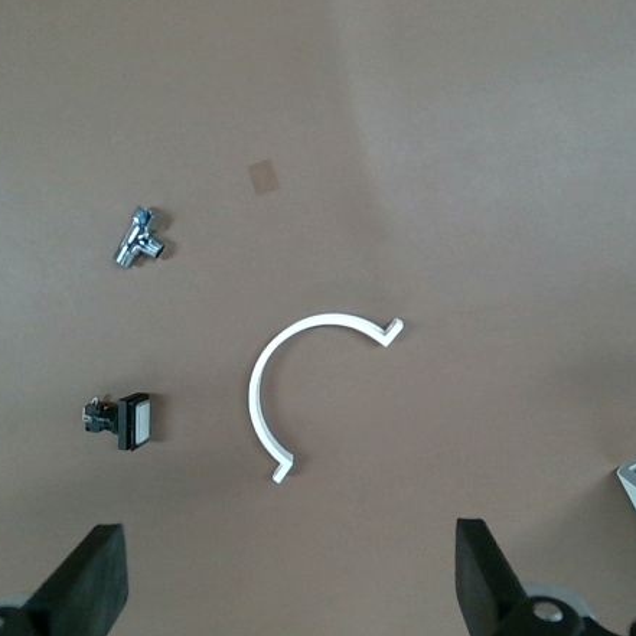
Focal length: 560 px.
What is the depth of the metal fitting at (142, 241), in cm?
53.1
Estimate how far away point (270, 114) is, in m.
0.529
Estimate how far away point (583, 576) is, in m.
0.578
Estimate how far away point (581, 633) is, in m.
0.099
